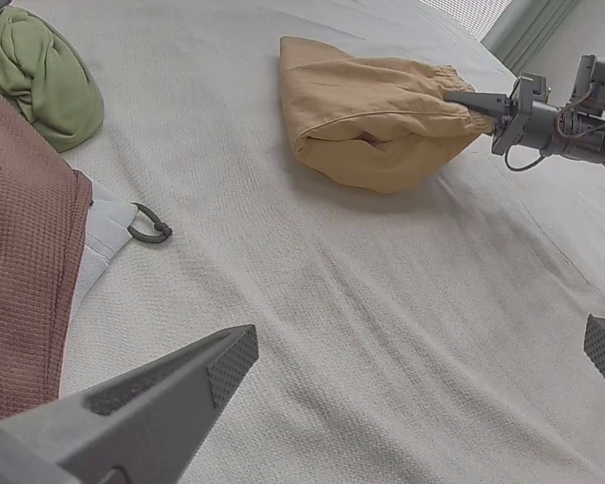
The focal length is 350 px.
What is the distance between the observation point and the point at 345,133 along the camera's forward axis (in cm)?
29.4

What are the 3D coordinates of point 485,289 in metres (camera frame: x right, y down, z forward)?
(0.174, 0.054, 0.318)

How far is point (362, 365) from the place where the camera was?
23.5 cm

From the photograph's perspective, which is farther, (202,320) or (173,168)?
(173,168)

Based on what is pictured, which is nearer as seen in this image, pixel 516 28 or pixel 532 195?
pixel 532 195

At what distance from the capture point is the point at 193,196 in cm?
26.2

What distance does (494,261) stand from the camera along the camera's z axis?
34.9 cm

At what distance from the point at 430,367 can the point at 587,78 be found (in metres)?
0.354

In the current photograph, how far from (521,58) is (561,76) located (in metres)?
0.284

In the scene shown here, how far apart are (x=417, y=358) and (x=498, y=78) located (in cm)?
103.6

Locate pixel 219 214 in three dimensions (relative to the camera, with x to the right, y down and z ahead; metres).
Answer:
(-0.060, -0.018, 0.263)

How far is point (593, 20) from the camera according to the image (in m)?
1.258

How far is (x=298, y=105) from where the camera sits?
1.052 feet

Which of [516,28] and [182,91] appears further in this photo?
[516,28]

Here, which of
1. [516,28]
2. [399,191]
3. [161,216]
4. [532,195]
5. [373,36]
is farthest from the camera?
[516,28]

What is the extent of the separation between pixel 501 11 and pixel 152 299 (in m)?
2.049

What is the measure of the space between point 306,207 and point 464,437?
21.2 centimetres

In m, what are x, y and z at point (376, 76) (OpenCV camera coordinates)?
(0.076, -0.181, 0.352)

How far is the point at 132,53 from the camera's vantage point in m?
0.312

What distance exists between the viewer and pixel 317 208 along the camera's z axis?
0.301 metres

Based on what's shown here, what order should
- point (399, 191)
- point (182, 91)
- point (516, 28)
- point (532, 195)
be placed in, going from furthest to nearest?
point (516, 28) > point (532, 195) > point (399, 191) > point (182, 91)

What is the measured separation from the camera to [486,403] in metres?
0.240

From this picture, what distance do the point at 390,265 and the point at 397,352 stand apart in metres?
0.077
